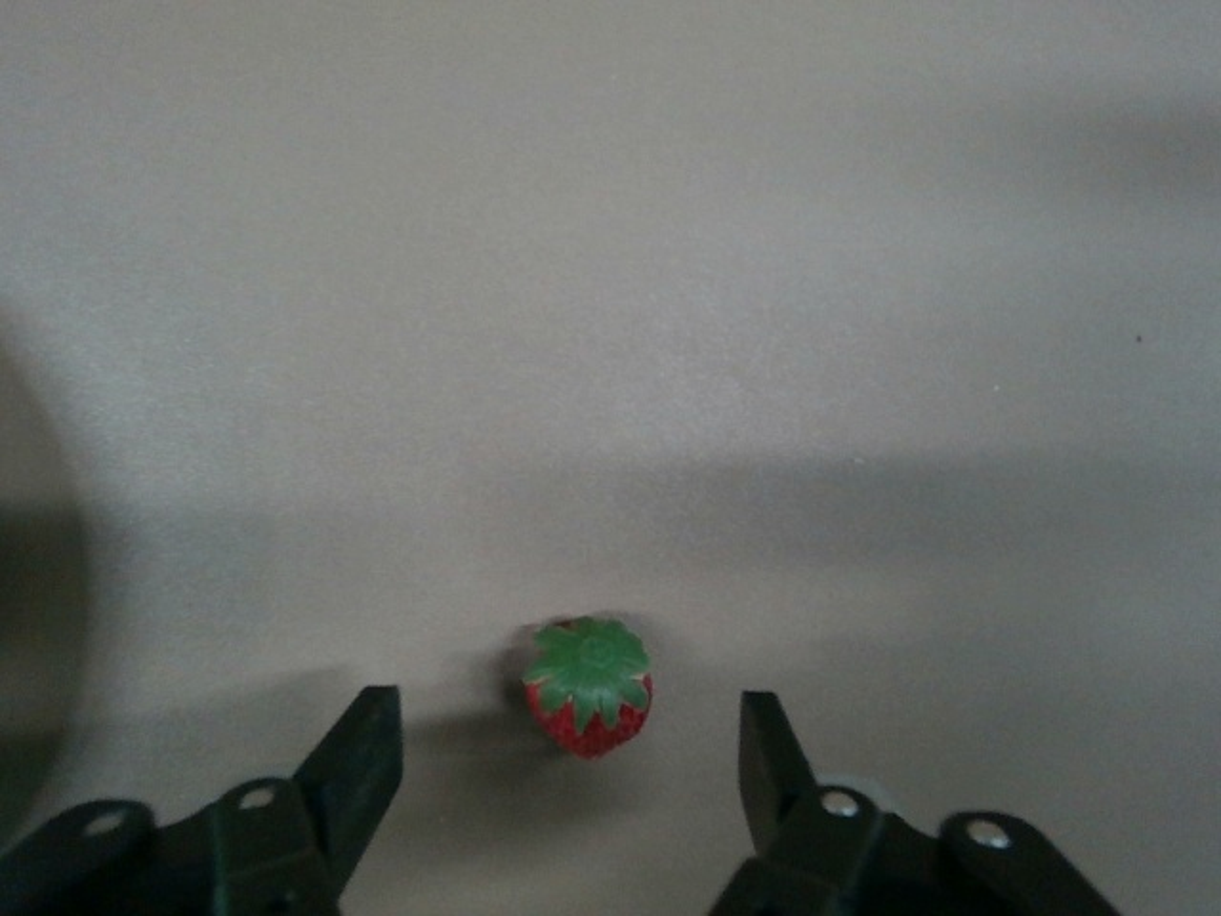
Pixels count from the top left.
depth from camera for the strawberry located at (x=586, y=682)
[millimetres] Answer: ~173 millimetres
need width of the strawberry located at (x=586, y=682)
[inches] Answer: ~1.1 inches
